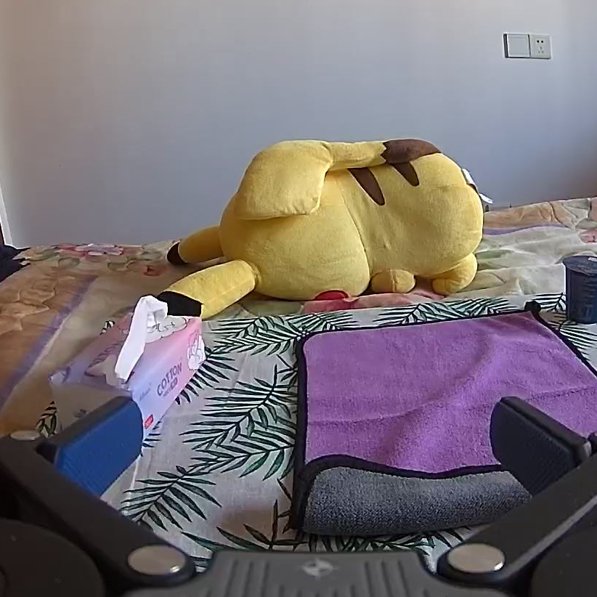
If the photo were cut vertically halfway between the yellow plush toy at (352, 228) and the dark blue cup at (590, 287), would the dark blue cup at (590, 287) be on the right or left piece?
Right.

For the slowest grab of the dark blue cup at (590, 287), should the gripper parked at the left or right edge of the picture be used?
Left.

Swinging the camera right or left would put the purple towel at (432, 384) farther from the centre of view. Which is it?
Left.

